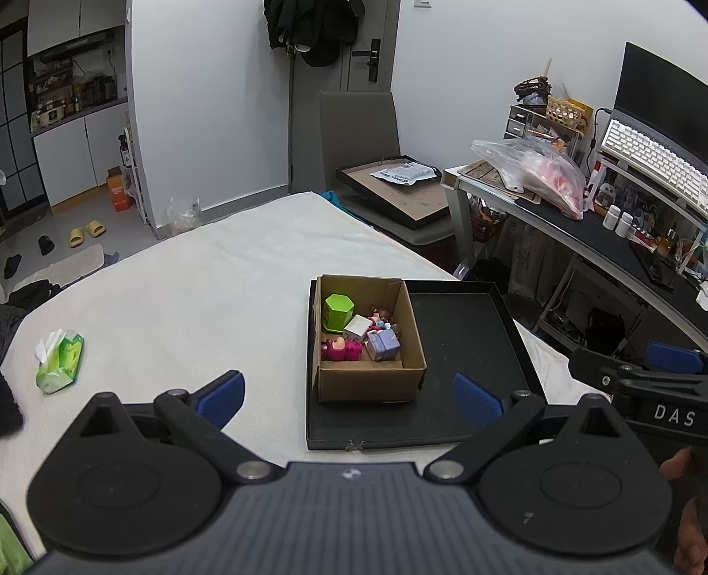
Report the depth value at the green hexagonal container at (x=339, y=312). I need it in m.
0.575
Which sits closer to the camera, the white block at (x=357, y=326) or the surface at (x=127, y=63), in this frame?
white block at (x=357, y=326)
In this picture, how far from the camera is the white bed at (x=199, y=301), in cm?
66.3
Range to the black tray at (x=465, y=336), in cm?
63.5
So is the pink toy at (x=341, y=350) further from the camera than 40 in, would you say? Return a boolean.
false
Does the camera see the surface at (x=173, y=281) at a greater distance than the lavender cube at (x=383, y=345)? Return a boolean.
true
